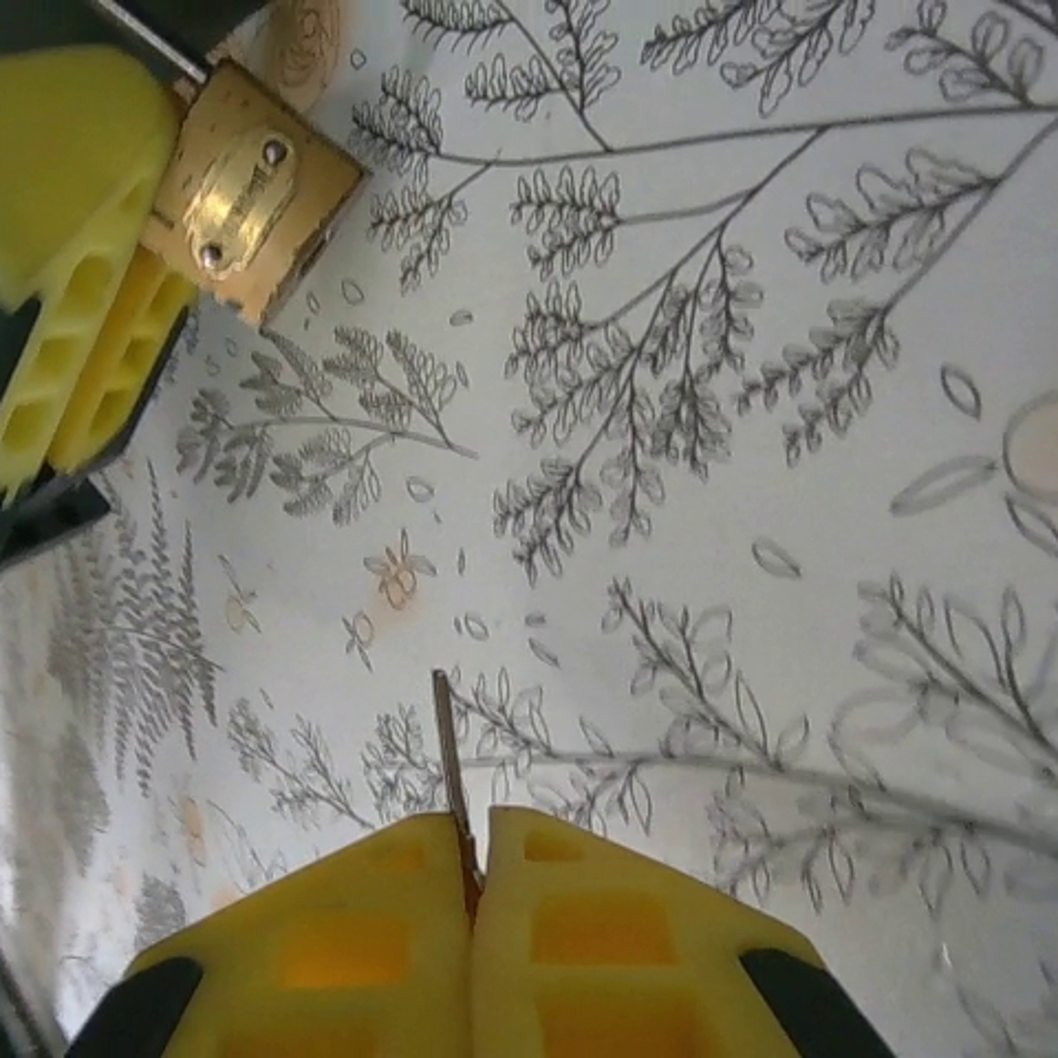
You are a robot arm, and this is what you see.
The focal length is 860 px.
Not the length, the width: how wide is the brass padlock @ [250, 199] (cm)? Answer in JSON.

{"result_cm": 2.4}

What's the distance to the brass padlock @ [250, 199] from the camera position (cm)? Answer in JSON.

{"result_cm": 12.6}

